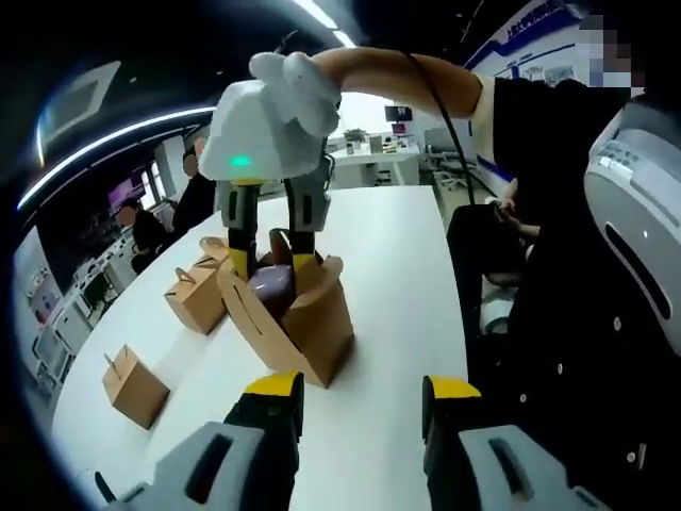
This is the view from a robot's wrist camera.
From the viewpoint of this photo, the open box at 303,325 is 20 cm away.
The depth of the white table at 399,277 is 40 cm.
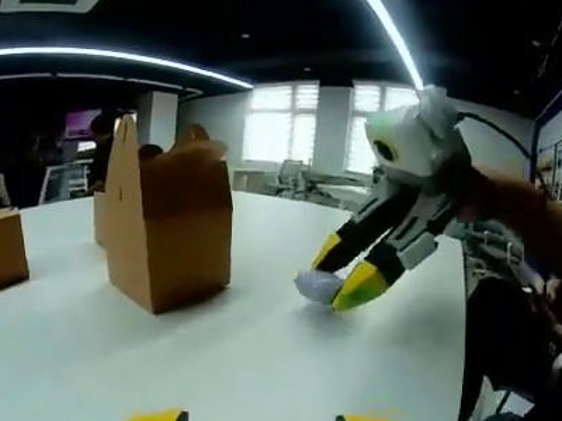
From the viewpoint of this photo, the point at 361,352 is 20 cm away.
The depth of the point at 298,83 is 519 cm.
